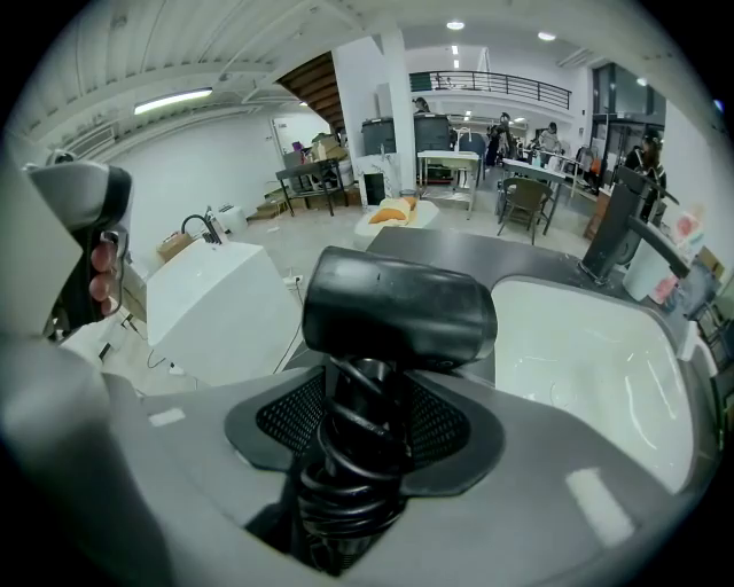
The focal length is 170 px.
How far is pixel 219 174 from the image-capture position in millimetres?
2656

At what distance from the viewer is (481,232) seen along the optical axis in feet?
5.623

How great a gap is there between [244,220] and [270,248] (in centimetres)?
177.5

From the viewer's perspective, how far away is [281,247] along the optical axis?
225.8 cm

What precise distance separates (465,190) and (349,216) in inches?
68.58

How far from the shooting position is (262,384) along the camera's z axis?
73mm

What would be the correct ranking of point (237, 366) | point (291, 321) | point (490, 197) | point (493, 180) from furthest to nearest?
1. point (493, 180)
2. point (490, 197)
3. point (291, 321)
4. point (237, 366)

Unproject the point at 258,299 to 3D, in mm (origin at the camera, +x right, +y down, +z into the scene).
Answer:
(-613, 74, 903)

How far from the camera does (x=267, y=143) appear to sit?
3.253 m

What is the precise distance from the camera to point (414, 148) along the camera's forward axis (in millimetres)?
1865

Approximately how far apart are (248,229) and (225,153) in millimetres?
1884

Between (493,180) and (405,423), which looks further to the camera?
(493,180)

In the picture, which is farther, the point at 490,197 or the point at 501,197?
the point at 490,197

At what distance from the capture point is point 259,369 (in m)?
0.969

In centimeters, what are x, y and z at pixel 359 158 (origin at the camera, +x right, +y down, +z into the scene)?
(-7.3, -161.1, 188.5)

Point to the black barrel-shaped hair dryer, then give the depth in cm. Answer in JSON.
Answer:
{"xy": [397, 303], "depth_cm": 9.3}

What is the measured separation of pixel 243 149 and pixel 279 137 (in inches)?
40.45

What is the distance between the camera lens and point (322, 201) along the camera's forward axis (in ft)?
9.962
